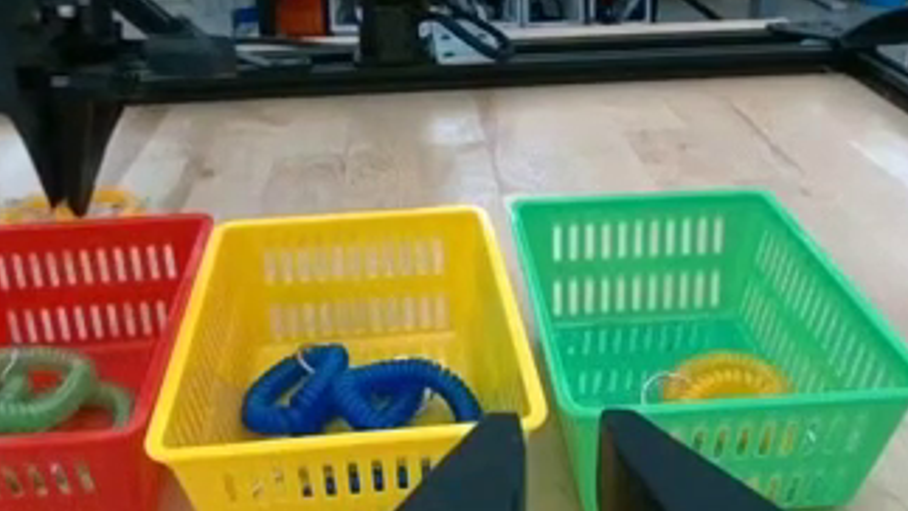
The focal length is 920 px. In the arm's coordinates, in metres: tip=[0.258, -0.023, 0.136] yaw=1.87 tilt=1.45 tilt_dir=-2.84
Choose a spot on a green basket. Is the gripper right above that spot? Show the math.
Green basket: at (670, 273)
Going straight down, the gripper lands: below the image
Gap right in the image ≈ 0.073 m
Gap up in the image ≈ 0.262 m
Image right, in the arm's axes = (cos(yaw), sin(yaw)) = (cos(1.87), sin(1.87)) = (-0.295, 0.956)
Image up, in the arm's axes = (-sin(yaw), cos(yaw)) = (-0.956, -0.295)
Move = gap right × image right + gap up × image up = 0.073 × (-0.295, 0.956) + 0.262 × (-0.956, -0.295) = (-0.272, -0.008) m
Target = tip + move = (0.258, -0.023) + (-0.272, -0.008) = (-0.014, -0.031) m
Length of the move = √((-0.272)² + (-0.008)²) = 0.272 m
Lined up (within 0.02 m)? 0.272 ≥ 0.02, so no
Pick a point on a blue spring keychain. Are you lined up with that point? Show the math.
Blue spring keychain: at (378, 394)
Going straight down, the gripper lands: below the image
Gap right in the image ≈ -0.045 m
Gap up in the image ≈ 0.182 m
Image right, in the arm's axes = (cos(yaw), sin(yaw)) = (cos(1.87), sin(1.87)) = (-0.295, 0.956)
Image up, in the arm's axes = (-sin(yaw), cos(yaw)) = (-0.956, -0.295)
Move = gap right × image right + gap up × image up = -0.045 × (-0.295, 0.956) + 0.182 × (-0.956, -0.295) = (-0.161, -0.097) m
Target = tip + move = (0.258, -0.023) + (-0.161, -0.097) = (0.097, -0.120) m
Length of the move = √((-0.161)² + (-0.097)²) = 0.188 m
Lined up (within 0.02 m)? 0.188 ≥ 0.02, so no
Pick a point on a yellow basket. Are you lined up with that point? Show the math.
Yellow basket: at (383, 284)
Going straight down, the gripper lands: below the image
Gap right in the image ≈ -0.049 m
Gap up in the image ≈ 0.252 m
Image right, in the arm's axes = (cos(yaw), sin(yaw)) = (cos(1.87), sin(1.87)) = (-0.295, 0.956)
Image up, in the arm's axes = (-sin(yaw), cos(yaw)) = (-0.956, -0.295)
Move = gap right × image right + gap up × image up = -0.049 × (-0.295, 0.956) + 0.252 × (-0.956, -0.295) = (-0.226, -0.121) m
Target = tip + move = (0.258, -0.023) + (-0.226, -0.121) = (0.032, -0.144) m
Length of the move = √((-0.226)² + (-0.121)²) = 0.256 m
Lined up (within 0.02 m)? 0.256 ≥ 0.02, so no
